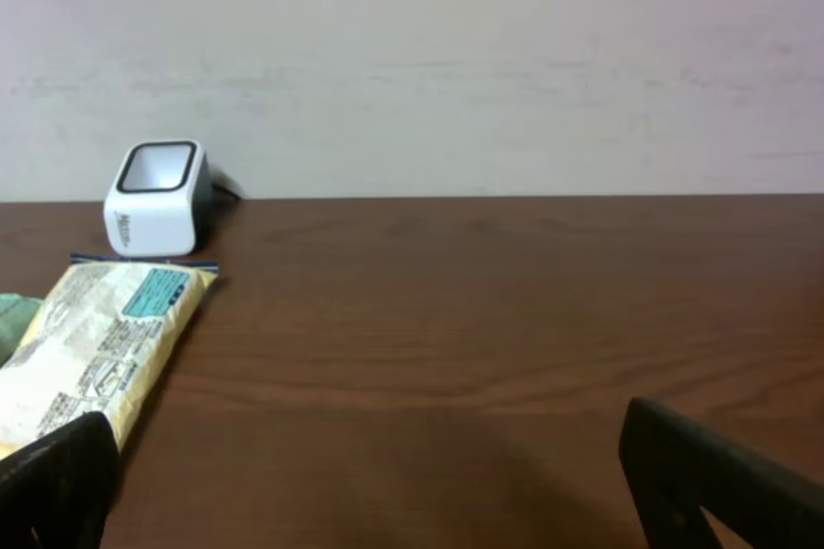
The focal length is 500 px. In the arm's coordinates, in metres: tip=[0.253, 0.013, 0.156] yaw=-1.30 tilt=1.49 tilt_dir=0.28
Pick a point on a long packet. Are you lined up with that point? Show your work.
Long packet: pixel (83, 366)
Where the gripper would land if lowered straight down: below the image
Gap right in the image ~ -0.185 m
Gap up in the image ~ 0.181 m
Image right, in the arm's axes = (cos(yaw), sin(yaw)) = (cos(-1.30), sin(-1.30)) = (0.267, -0.964)
Image up, in the arm's axes = (-sin(yaw), cos(yaw)) = (0.964, 0.267)
Move = gap right * image right + gap up * image up = -0.185 * (0.267, -0.964) + 0.181 * (0.964, 0.267) = (0.125, 0.227) m
New position = tip + move = (0.253, 0.013) + (0.125, 0.227) = (0.378, 0.240) m
Distance to move = sqrt(0.125**2 + 0.227**2) = 0.259 m
Lined up (within 0.02 m)? 0.259 >= 0.02, so no
